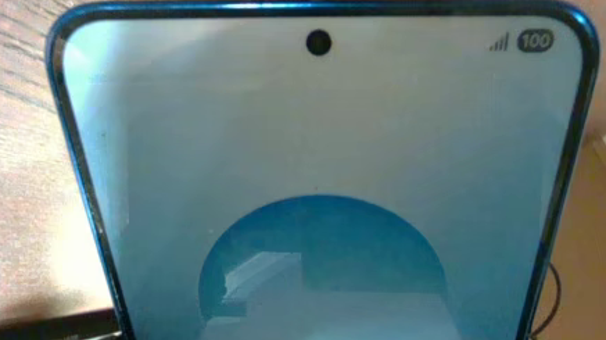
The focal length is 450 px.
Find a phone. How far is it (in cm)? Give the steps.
Position in the image: (323, 143)
Edges: (91, 227), (556, 223)
Size in the image = √((556 − 91)² + (227 − 223)²) = 465 px
Physical size ≈ 7.6 cm
Distance = focal length × physical size ÷ size in the image = 450 × 7.6 ÷ 465 = 7.4 cm
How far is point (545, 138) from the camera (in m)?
0.066
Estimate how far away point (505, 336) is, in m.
0.083
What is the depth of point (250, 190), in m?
0.071
